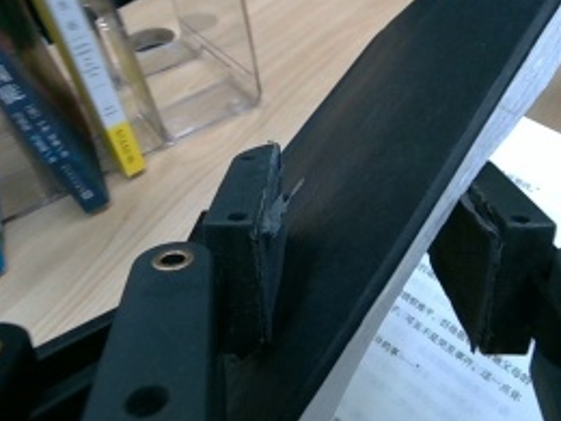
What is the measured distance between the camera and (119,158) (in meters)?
0.30

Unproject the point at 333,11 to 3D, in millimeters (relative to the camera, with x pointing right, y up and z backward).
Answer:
(54, 200, -462)

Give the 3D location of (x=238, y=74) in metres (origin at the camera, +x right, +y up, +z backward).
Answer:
(-0.032, 0.107, -0.372)

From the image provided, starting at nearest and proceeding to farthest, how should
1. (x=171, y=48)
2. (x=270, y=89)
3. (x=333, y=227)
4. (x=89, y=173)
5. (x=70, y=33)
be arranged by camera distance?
(x=333, y=227), (x=70, y=33), (x=89, y=173), (x=270, y=89), (x=171, y=48)

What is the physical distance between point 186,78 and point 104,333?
1.168 feet

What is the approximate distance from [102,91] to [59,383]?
0.768ft

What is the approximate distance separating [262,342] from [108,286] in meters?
0.20

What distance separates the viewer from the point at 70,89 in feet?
1.25

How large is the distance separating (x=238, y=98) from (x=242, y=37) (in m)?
0.05

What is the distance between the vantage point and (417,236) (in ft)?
0.23

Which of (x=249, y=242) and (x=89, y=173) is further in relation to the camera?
(x=89, y=173)

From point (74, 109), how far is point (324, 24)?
237 mm

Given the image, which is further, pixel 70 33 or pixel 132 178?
pixel 132 178

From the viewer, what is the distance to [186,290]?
69 millimetres

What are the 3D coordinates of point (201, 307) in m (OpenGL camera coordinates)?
(-0.011, -0.013, -0.066)

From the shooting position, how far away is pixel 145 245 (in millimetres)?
281

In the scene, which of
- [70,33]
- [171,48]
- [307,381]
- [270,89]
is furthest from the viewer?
[171,48]

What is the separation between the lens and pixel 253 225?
0.08 metres

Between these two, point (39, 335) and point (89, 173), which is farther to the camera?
point (89, 173)

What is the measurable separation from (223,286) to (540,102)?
0.33 metres

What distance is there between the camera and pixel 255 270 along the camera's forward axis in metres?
0.08

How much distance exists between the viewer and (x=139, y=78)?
30.4cm

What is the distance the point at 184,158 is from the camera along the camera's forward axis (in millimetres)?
331
